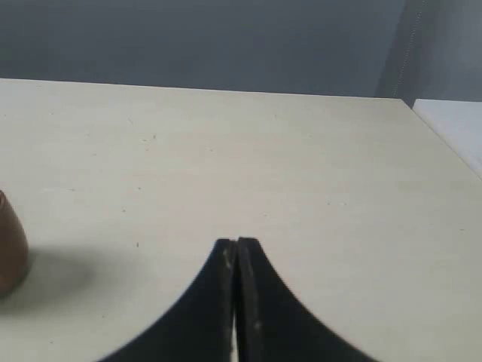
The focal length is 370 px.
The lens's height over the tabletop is 274 mm.
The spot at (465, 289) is 0 mm above the tabletop.
